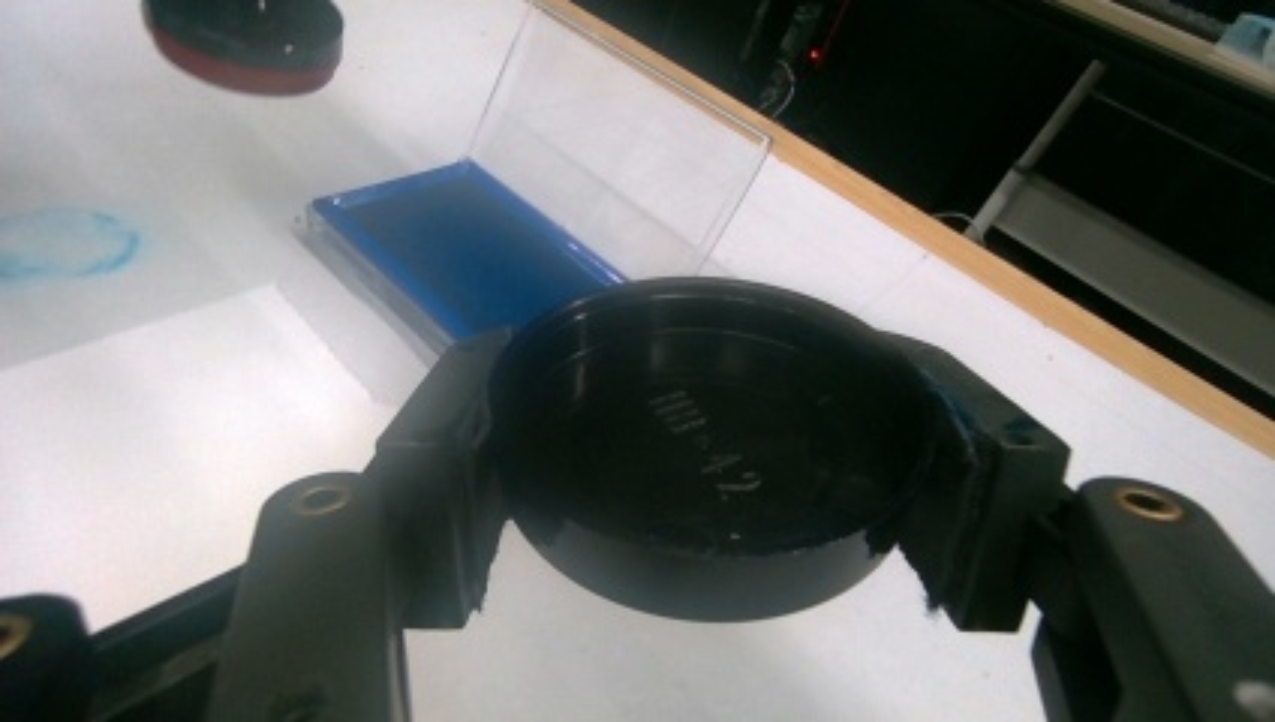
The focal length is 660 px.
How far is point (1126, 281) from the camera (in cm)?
147.1
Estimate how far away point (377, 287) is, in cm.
26.4
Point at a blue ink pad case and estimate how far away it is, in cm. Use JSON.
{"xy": [449, 248], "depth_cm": 27.8}
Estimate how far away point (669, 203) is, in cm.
28.6
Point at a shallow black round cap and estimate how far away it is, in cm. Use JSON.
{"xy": [711, 413], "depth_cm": 11.0}
